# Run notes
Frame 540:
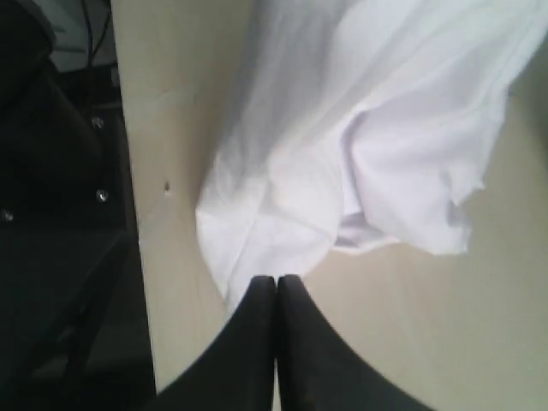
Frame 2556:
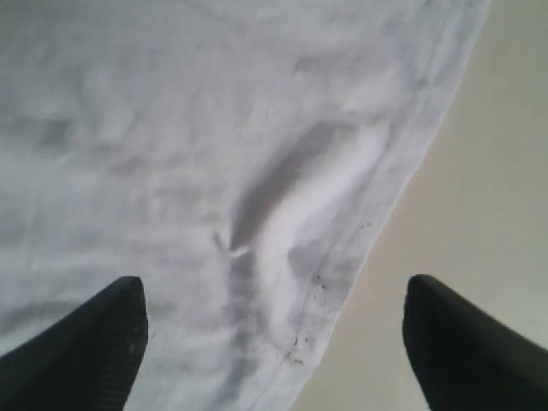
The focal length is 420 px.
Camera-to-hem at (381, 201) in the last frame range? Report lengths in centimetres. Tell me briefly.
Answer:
It's about 23.3 centimetres away.
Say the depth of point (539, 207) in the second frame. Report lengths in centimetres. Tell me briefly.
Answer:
Maybe 24.3 centimetres.
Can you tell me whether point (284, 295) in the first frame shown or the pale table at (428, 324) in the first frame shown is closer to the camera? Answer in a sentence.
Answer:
Point (284, 295) in the first frame shown is nearer the lens.
